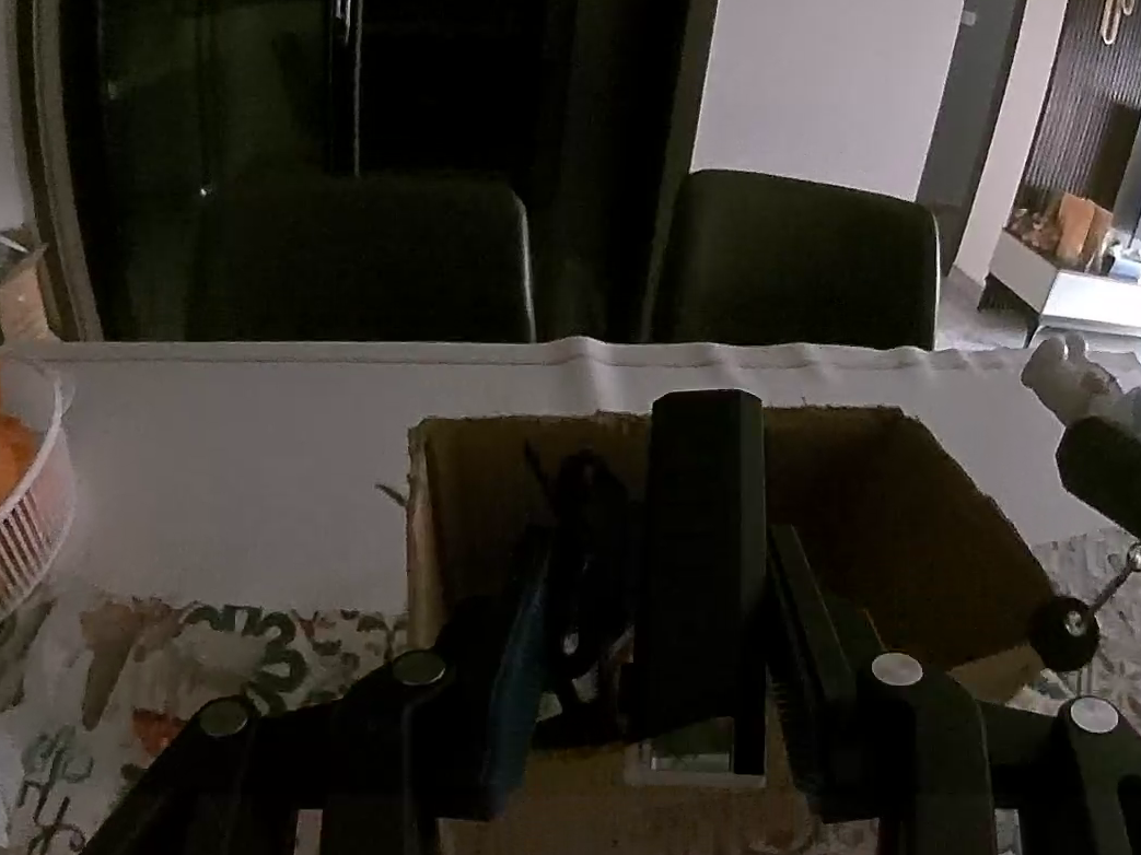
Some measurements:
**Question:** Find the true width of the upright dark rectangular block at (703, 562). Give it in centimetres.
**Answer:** 2.0 cm

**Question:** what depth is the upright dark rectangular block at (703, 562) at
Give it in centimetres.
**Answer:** 10.3 cm

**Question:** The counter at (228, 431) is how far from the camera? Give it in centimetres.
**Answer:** 43.7 cm

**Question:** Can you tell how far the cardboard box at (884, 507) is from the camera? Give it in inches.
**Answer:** 13.0 in

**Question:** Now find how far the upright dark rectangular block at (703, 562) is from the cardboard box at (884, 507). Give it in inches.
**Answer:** 10.0 in

